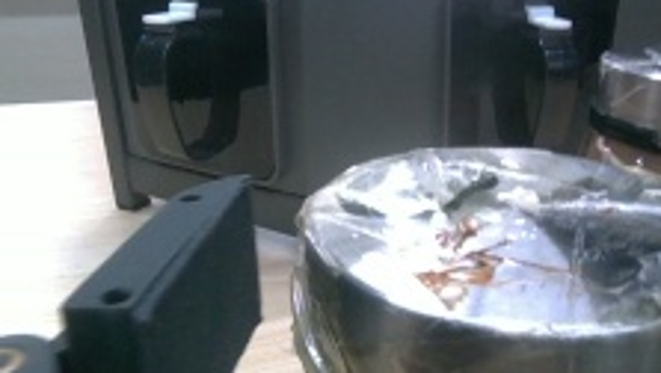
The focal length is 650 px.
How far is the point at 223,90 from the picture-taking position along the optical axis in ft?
0.762

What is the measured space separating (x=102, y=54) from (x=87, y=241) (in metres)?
0.074

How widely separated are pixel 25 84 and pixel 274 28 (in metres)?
1.520

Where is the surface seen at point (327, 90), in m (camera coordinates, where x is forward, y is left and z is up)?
(0.212, 0.000, 0.031)

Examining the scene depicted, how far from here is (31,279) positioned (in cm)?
23.5

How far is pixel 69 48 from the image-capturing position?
1.561 m

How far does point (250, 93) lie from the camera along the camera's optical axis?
0.738 ft

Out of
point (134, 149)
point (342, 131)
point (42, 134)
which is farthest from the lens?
point (42, 134)

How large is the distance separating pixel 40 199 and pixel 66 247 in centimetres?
5.6

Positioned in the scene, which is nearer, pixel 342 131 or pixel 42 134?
pixel 342 131

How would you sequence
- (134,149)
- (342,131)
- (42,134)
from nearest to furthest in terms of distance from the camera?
(342,131), (134,149), (42,134)

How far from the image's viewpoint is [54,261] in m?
0.247

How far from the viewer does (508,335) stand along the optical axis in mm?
59

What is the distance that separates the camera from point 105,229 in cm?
27.3

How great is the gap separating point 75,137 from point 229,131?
0.620ft

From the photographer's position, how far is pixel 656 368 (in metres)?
0.060

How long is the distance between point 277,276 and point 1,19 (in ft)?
4.930

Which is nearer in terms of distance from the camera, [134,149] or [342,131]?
[342,131]

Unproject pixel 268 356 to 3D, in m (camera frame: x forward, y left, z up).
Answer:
(0.187, 0.017, -0.048)

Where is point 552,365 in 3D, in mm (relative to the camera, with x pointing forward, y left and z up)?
(59, -21, -17)

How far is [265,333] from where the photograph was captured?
198mm

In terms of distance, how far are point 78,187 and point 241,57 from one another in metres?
0.133
